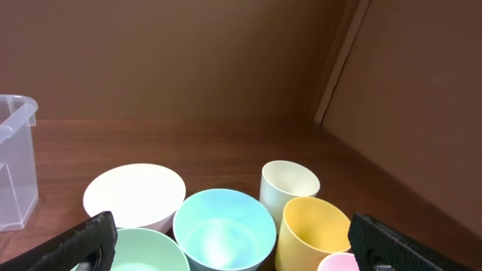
Measured at the fingertips, my distance to the light blue bowl at (x=224, y=229) is 257 millimeters.
To aim the arm at the pink bowl at (x=339, y=259), jog it 92 millimeters right and 125 millimeters down.
The distance separating the container at (x=19, y=189) from the fingertips is 309 millimeters.
Measured along the approach axis, the fingertips are short of the pink bowl at (x=339, y=259) by 84 millimeters.
